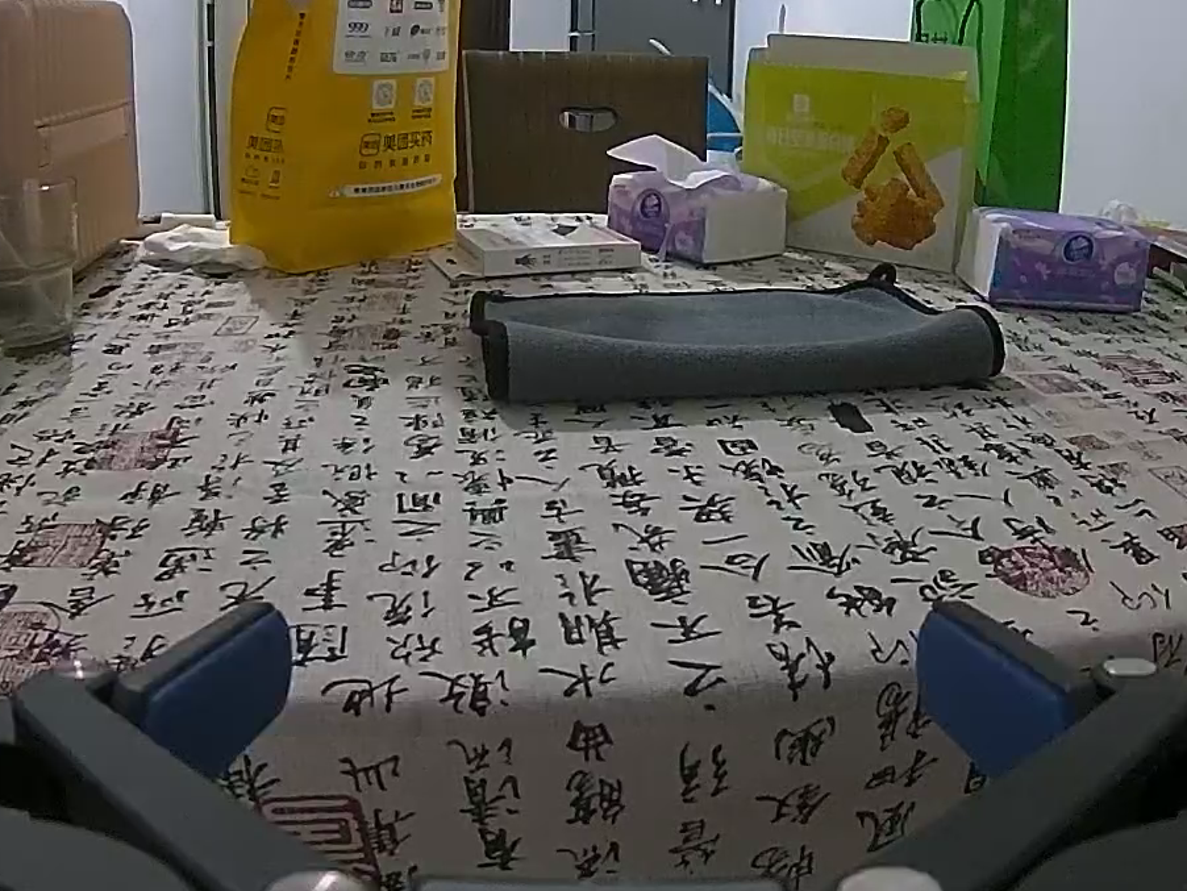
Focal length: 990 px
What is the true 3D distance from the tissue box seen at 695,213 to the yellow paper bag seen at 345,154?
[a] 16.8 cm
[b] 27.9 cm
[b]
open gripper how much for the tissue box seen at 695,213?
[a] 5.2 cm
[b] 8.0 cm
[b]
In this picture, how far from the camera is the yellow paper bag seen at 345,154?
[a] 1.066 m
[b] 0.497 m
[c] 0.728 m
[c]
